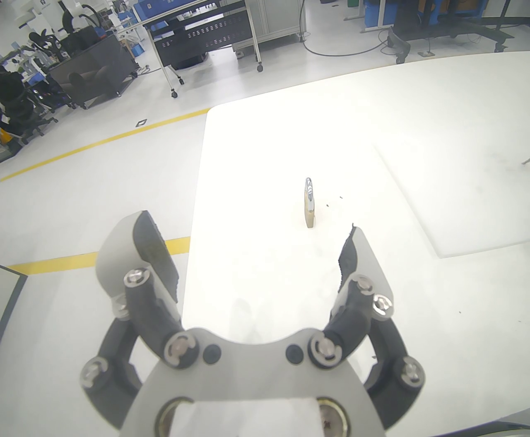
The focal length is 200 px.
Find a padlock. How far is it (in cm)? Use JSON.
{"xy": [309, 202], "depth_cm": 22.9}
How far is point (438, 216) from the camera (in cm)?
23.1
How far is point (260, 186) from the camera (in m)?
0.32
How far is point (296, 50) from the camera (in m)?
2.49
